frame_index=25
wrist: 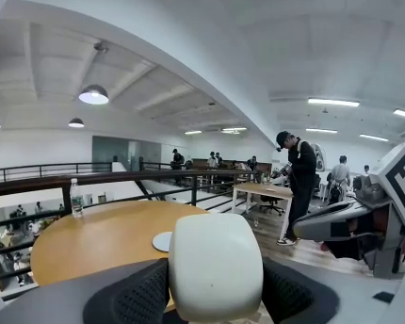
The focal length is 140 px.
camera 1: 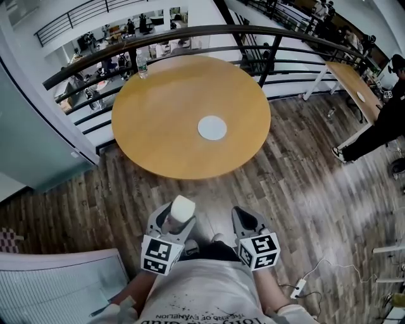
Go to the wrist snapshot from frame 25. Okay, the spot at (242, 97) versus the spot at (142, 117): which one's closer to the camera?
the spot at (242, 97)
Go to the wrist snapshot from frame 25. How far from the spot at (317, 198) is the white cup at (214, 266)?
7.23 m
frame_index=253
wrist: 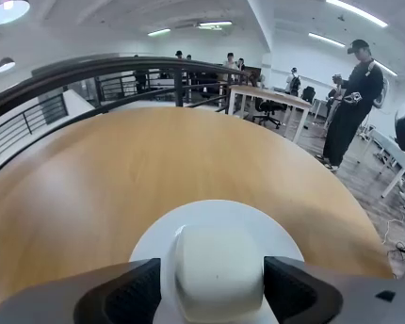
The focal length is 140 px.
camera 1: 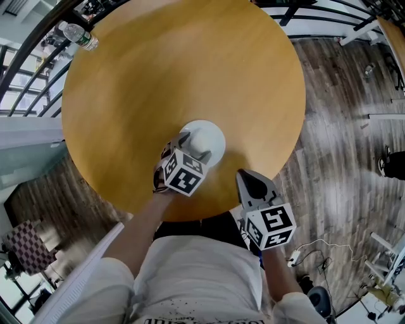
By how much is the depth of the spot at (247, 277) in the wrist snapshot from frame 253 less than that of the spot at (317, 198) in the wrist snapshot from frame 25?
4.94 m
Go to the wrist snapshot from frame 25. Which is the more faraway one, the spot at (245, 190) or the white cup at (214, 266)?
the spot at (245, 190)
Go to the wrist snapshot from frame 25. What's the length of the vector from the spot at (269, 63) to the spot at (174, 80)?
2.81 m
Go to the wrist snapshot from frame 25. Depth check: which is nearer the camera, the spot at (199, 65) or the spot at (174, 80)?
the spot at (199, 65)
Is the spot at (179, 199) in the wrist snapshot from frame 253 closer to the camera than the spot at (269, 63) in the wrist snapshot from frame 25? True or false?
true
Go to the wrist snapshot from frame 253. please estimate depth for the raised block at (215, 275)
0.06 m
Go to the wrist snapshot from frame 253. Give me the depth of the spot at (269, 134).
0.35 m
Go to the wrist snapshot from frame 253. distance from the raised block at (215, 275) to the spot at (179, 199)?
0.11 m
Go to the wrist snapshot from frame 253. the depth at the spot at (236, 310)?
0.05 m
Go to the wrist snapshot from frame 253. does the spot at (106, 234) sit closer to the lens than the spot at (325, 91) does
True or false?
true
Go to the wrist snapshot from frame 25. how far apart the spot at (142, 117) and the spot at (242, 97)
5.80 m
